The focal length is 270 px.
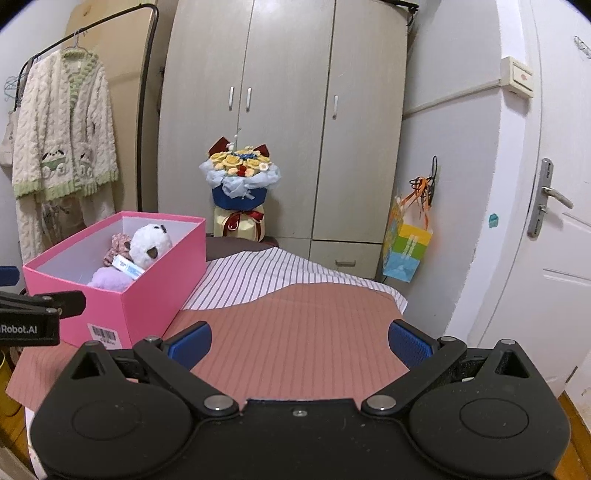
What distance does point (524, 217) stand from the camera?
0.535 m

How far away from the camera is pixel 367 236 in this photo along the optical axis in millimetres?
1248

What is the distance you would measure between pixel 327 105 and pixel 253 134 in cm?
32.4

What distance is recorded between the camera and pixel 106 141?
0.920m

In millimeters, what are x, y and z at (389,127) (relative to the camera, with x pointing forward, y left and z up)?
(1051, -395, 581)

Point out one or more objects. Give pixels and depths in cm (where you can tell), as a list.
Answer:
- colourful gift bag (406, 243): 80.5 cm
- pink bedspread (295, 332): 39.4 cm
- door (554, 240)

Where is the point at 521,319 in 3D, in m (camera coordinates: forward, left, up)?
(0.644, -0.701, -0.182)

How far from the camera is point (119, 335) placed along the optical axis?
0.252 m

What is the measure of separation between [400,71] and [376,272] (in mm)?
978

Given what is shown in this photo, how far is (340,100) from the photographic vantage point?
3.247 feet

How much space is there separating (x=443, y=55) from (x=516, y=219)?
0.648 m

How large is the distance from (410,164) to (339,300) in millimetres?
831

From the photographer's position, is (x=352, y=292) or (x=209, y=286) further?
(x=352, y=292)

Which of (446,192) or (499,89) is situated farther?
(446,192)

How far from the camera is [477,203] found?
0.582 metres

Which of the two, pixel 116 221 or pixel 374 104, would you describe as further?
pixel 374 104

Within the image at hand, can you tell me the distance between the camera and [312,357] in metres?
0.349

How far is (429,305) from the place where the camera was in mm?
797
